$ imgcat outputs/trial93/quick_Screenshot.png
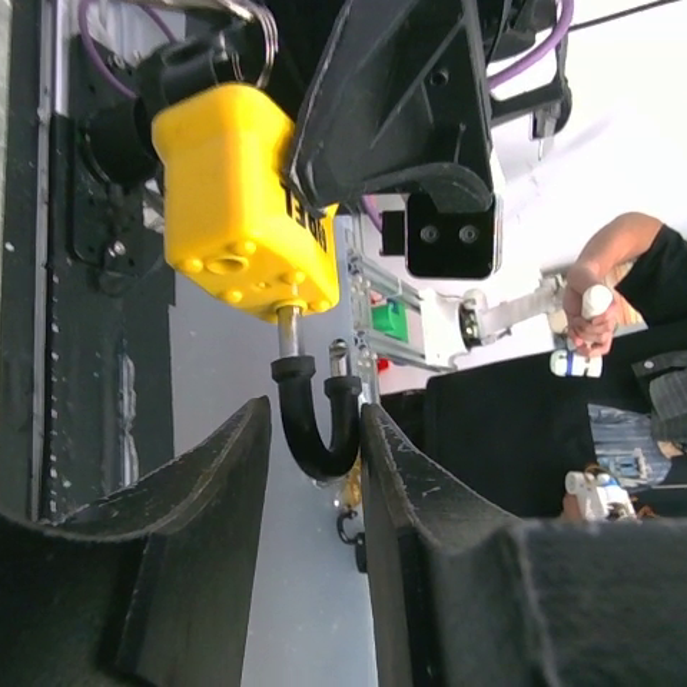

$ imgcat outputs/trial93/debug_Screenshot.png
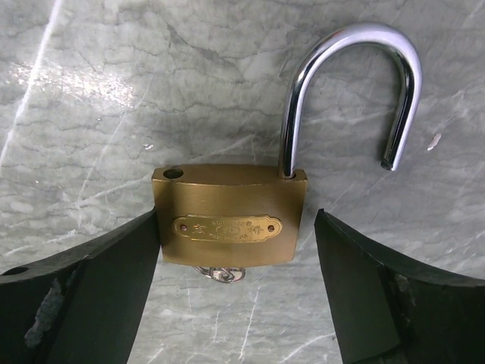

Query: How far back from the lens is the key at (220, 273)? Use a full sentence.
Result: From the viewpoint of this photo, the key at (220, 273) is 0.165 meters away.
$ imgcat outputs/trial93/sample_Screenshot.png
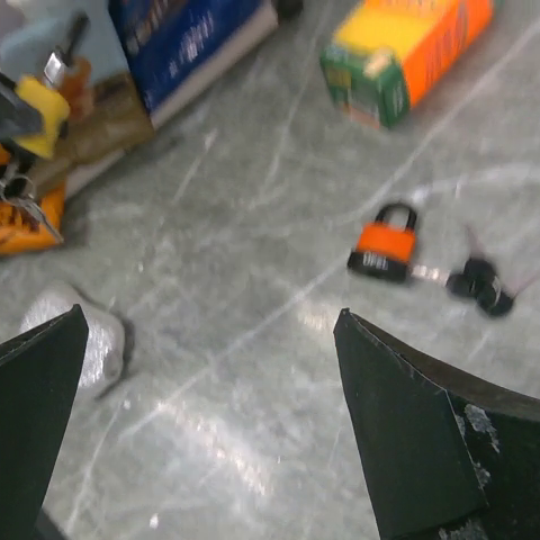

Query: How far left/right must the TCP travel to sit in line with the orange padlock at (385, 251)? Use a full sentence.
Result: The lateral move that lines the hand up with the orange padlock at (385, 251) is 0.131 meters to the right.
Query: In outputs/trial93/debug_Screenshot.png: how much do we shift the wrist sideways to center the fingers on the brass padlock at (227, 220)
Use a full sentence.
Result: Lining my fingers up with the brass padlock at (227, 220) takes a sideways move of 0.004 meters to the left.
